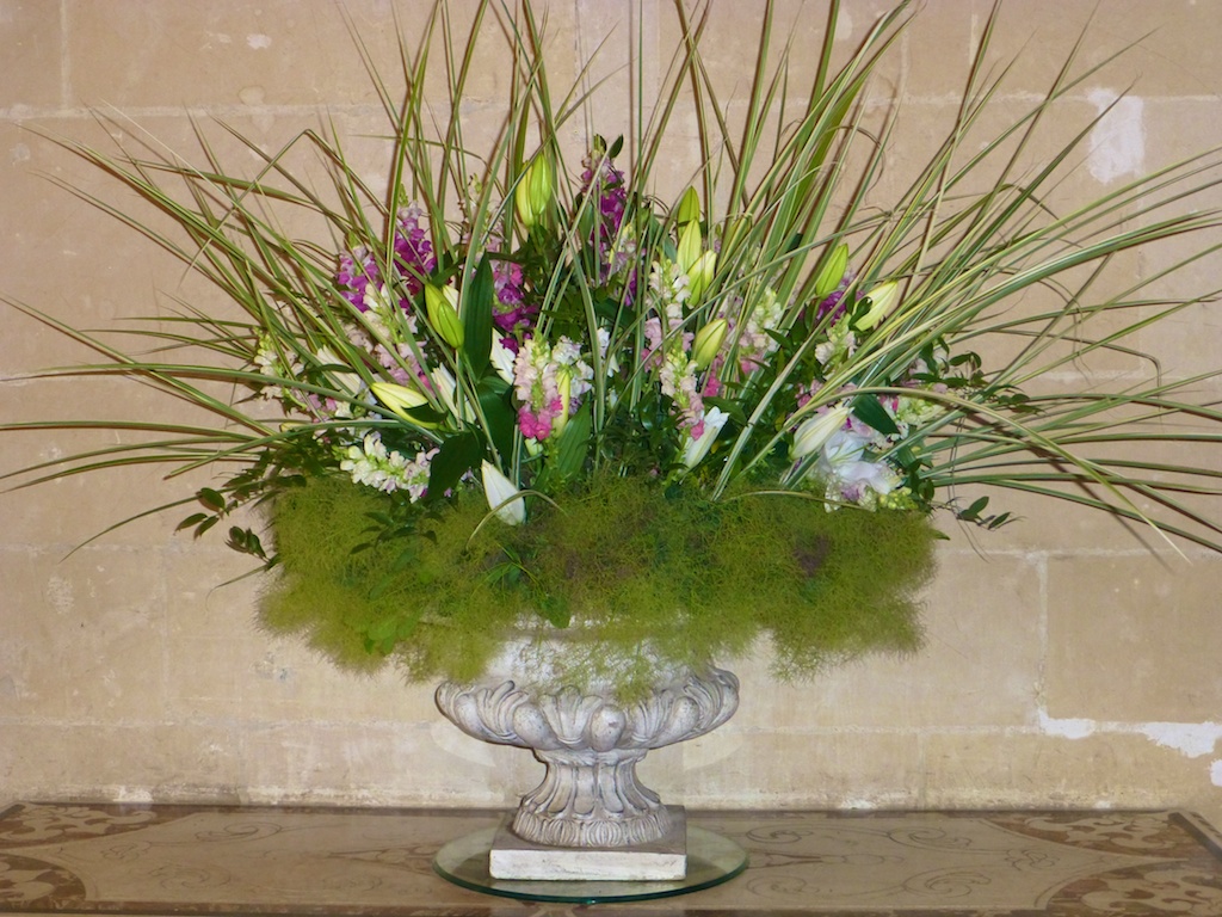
(1) How much does the moss-like greenery measure along its longest side (metres)?
Solution: 0.76
(2) Is the fluted vase bowl small enough across to fit a 0.5 m opening?
Solution: yes
(3) What's the end-to-end length of the green leaf at 479,318 (metres)?
Solution: 0.14
(4) How long is the white stone square base at 593,857 (metres)?
Solution: 0.24
(5) Please tell me the depth of the moss-like greenery as seen from the camera. Use metres.
Solution: 2.07
